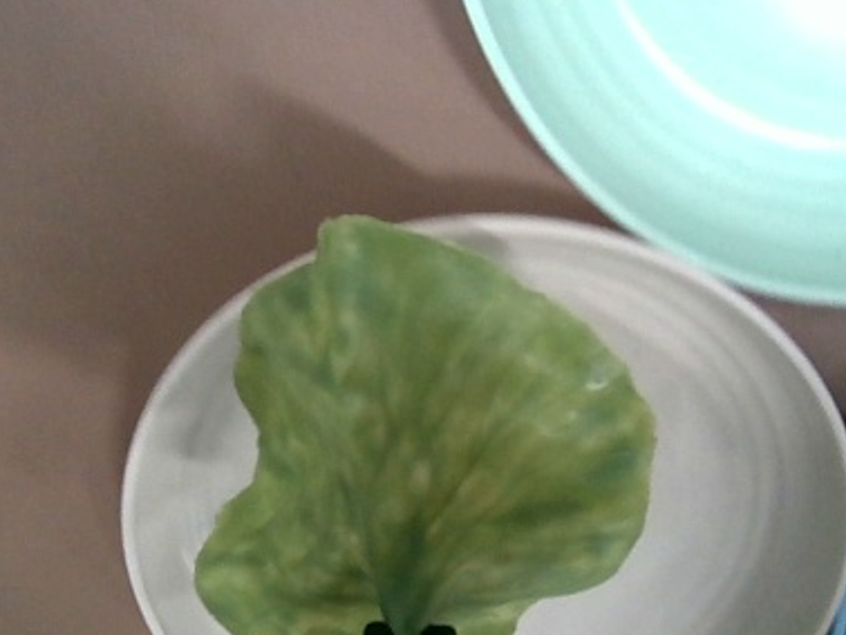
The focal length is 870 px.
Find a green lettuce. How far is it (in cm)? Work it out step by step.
Location: (459, 441)
Edges: (259, 445), (642, 514)
Apparent size = √((642 − 259)² + (514 − 445)²) = 389 px
Physical size ≈ 7.1 cm
Distance = focal length × physical size ÷ apparent size = 870 × 7.1 ÷ 389 = 15.9 cm
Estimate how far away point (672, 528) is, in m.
0.251
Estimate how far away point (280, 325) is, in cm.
15.9
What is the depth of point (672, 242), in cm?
19.2
